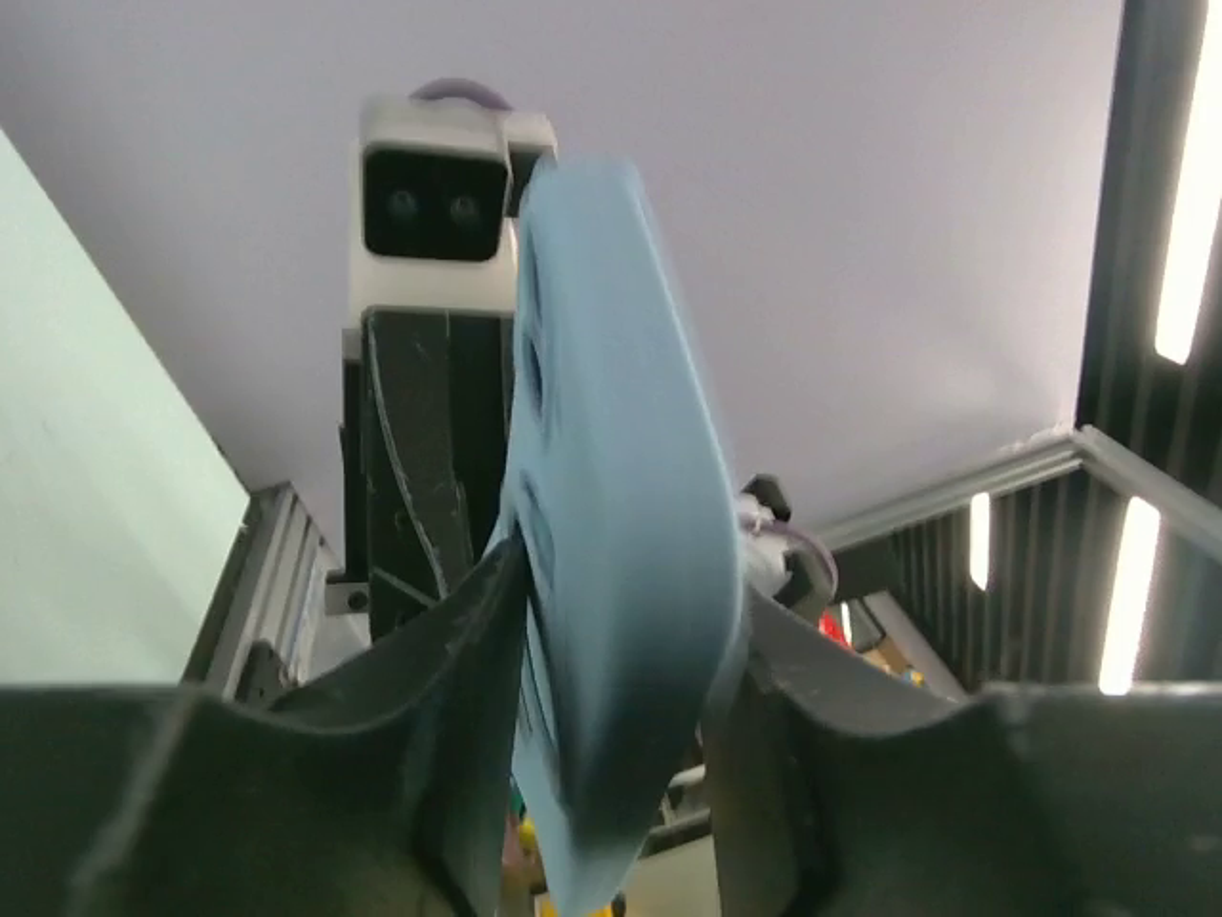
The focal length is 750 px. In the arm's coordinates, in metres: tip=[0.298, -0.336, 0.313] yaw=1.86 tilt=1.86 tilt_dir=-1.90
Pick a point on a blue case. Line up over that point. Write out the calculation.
Blue case: at (611, 383)
Spot straight below the gripper: left of the picture
Gap right in the picture ≈ -0.018 m, ignoring height (the point only appears right of the landing spot because of the viewpoint)
Gap up in the picture ≈ -0.064 m
Picture right, in the arm's axes = (cos(yaw), sin(yaw)) = (cos(1.86), sin(1.86)) = (-0.285, 0.958)
Picture up, in the arm's axes = (-sin(yaw), cos(yaw)) = (-0.958, -0.285)
Move = gap right × picture right + gap up × picture up = -0.018 × (-0.285, 0.958) + (-0.064) × (-0.958, -0.285) = (0.066, 0.001) m
New position = tip + move = (0.298, -0.336) + (0.066, 0.001) = (0.364, -0.335) m
Distance to move = √(0.066² + 0.001²) = 0.066 m
Lined up already (within 0.02 m)? 0.066 ≥ 0.02, so no
